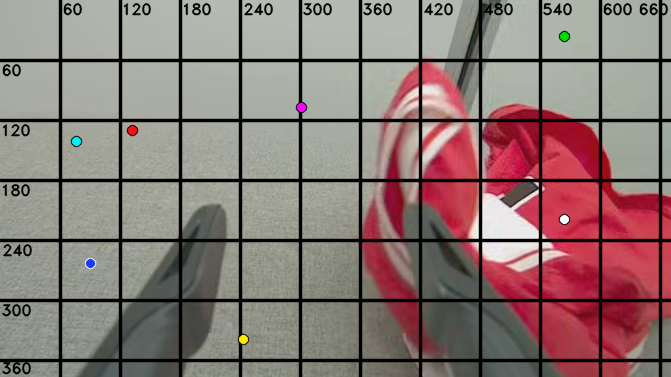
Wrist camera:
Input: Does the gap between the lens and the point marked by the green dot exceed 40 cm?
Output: yes
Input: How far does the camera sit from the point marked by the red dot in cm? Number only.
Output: 40.8
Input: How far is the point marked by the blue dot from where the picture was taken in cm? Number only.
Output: 24.5
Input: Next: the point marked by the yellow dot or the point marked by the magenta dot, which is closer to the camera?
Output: point marked by the yellow dot
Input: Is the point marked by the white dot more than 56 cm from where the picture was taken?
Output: no
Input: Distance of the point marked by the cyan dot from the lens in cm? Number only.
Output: 37.5
